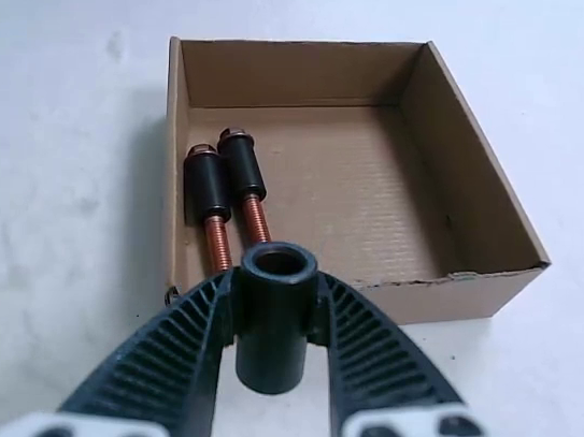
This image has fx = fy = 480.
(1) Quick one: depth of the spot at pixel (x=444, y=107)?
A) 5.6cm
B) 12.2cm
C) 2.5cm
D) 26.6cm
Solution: D) 26.6cm
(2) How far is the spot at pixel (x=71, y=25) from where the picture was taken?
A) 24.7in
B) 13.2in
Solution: B) 13.2in
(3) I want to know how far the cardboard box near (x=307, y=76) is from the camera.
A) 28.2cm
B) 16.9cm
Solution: A) 28.2cm
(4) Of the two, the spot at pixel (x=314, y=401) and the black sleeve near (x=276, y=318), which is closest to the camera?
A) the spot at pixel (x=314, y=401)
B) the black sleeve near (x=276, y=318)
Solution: B) the black sleeve near (x=276, y=318)
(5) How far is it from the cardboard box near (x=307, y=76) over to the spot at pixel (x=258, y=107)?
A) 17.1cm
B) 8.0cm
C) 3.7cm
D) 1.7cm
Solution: C) 3.7cm
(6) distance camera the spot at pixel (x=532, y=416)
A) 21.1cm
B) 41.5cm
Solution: A) 21.1cm
